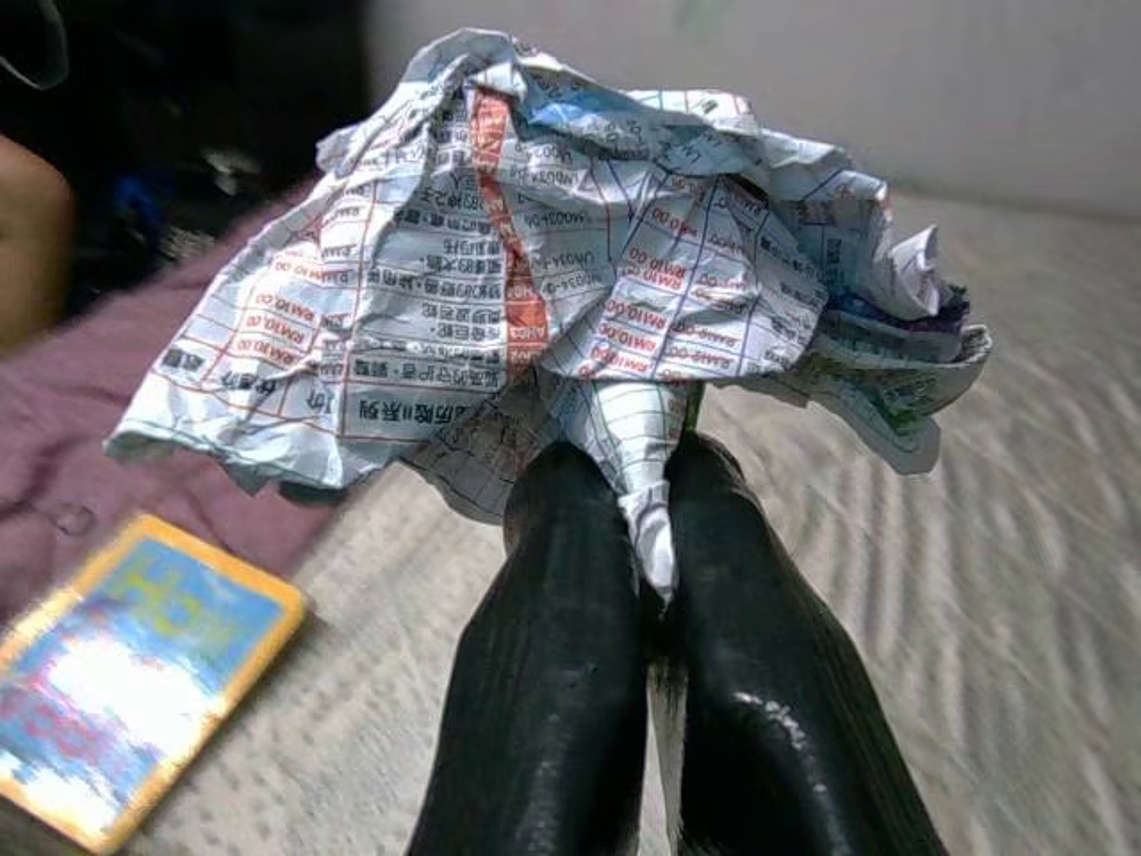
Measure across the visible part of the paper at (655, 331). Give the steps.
Actual size ~ 10.6 cm
Edges: (261, 233), (944, 404)
Size in the image = sqrt((944 - 261)**2 + (404 - 233)**2) = 704 px
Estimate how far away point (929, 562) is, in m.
0.582
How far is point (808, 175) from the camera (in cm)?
9.7
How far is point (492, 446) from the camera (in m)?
0.115
